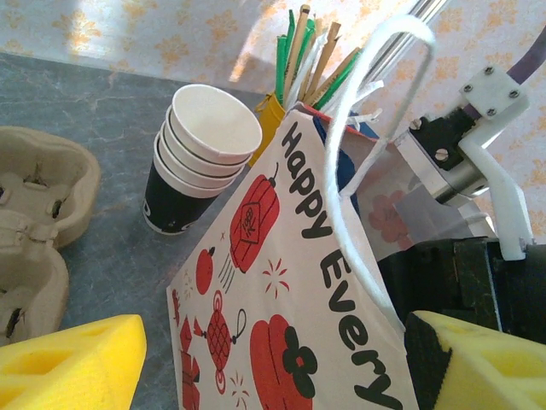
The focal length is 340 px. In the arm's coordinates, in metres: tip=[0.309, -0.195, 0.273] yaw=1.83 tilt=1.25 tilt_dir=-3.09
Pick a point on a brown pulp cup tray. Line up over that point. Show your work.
Brown pulp cup tray: pixel (49, 175)
Where the gripper would land: below the picture
Gap right in the picture: about -0.123 m
Gap up in the picture: about 0.200 m
Picture right, in the arm's axes = (cos(yaw), sin(yaw)) = (cos(1.83), sin(1.83)) = (-0.256, 0.967)
Picture up, in the arm's axes = (-sin(yaw), cos(yaw)) = (-0.967, -0.256)
Move = gap right * picture right + gap up * picture up = -0.123 * (-0.256, 0.967) + 0.200 * (-0.967, -0.256) = (-0.162, -0.170) m
Target = tip + move = (0.309, -0.195) + (-0.162, -0.170) = (0.147, -0.365) m
Length of the move = sqrt((-0.162)^2 + (-0.170)^2) = 0.235 m
Already lined up (within 0.02 m)? 0.235 >= 0.02, so no
